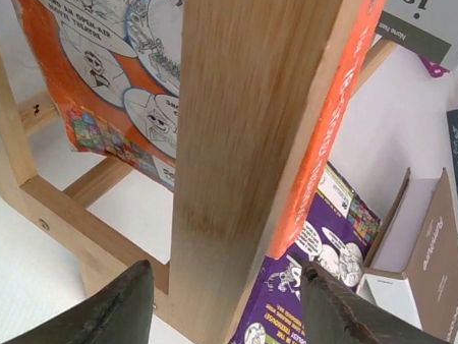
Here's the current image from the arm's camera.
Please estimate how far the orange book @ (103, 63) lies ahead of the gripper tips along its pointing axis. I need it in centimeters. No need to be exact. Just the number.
7
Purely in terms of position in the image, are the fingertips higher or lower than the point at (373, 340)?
higher
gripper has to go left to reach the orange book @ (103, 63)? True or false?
true
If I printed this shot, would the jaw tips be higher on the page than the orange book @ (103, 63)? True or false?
false
